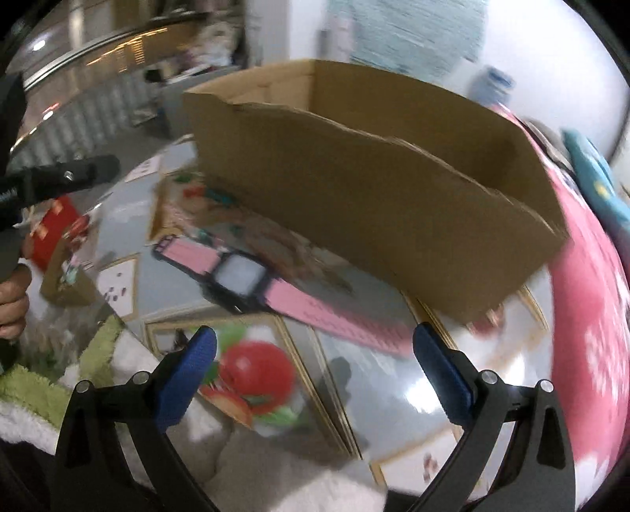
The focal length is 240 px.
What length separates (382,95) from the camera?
241 millimetres

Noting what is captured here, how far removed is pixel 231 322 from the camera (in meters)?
0.149

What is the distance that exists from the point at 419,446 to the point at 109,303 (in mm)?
249

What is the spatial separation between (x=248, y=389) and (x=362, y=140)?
5.74 inches

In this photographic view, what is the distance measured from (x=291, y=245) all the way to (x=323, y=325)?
0.068 metres

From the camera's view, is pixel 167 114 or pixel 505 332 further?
pixel 167 114

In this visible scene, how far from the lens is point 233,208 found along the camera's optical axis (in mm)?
210

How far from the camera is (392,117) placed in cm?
25.6

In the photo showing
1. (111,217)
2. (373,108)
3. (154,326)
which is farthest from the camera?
(373,108)

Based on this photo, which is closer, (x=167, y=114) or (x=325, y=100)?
(x=325, y=100)

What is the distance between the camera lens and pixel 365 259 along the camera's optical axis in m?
0.167

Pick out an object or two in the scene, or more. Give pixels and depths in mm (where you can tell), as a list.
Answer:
- pink floral blanket (591, 315)
- open cardboard box (378, 189)
- pink watch (252, 282): 167 mm

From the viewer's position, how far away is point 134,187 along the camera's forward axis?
0.232 m

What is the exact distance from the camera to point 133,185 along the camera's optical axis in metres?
0.234

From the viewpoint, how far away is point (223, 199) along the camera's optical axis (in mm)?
217

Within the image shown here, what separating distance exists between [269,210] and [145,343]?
0.463 ft

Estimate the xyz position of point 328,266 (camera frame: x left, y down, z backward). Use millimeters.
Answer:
(-12, 3, -179)

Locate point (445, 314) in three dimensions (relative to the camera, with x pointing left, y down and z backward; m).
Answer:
(-0.098, 0.039, -0.158)
